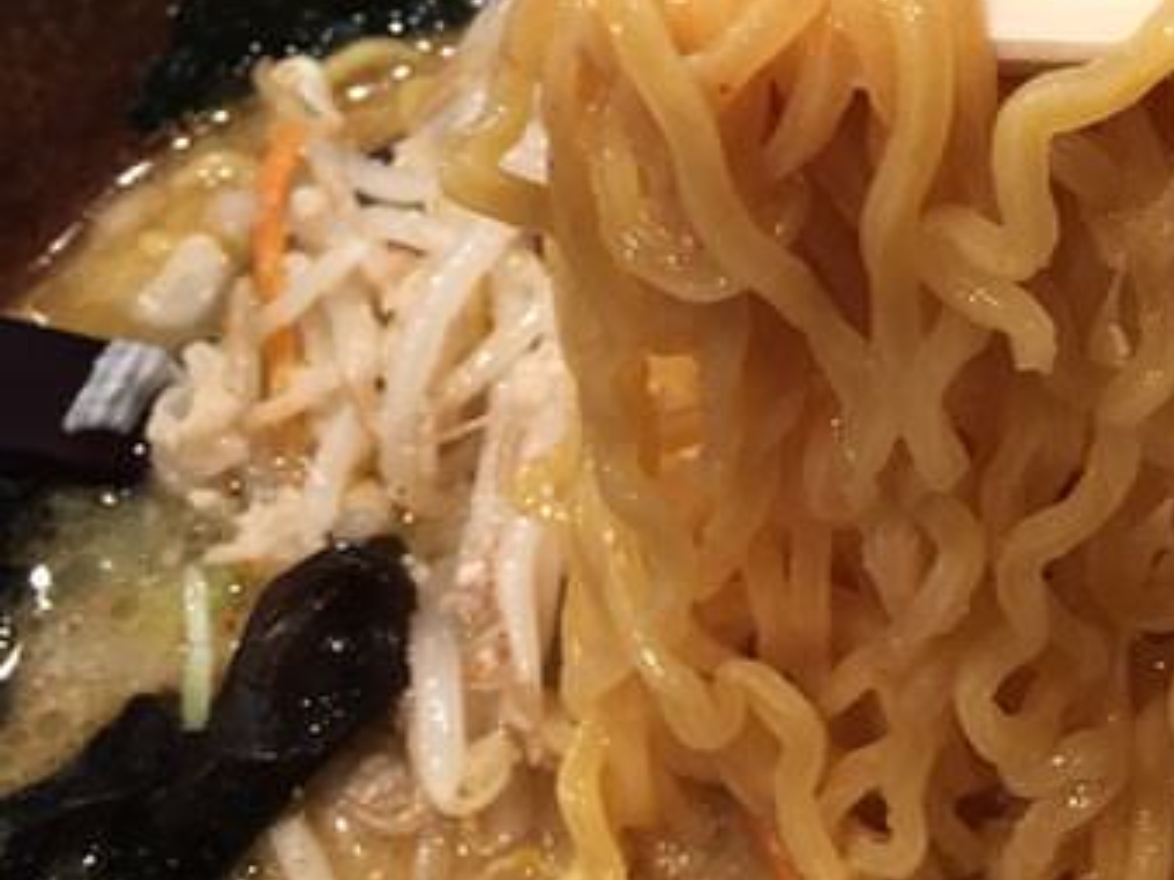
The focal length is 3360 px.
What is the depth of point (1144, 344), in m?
0.258
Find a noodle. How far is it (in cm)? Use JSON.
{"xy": [961, 372], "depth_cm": 26.1}
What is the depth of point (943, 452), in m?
0.259
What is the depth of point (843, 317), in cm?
25.9
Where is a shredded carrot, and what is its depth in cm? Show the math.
Position in the image: (275, 240)
Endpoints: (271, 396), (278, 126)
Apparent size = √((278 - 271)² + (396 - 126)²) = 270 px
Physical size ≈ 2.7 cm
Depth = focal length × physical size / apparent size = 3360 × 2.7 / 270 = 33.6 cm
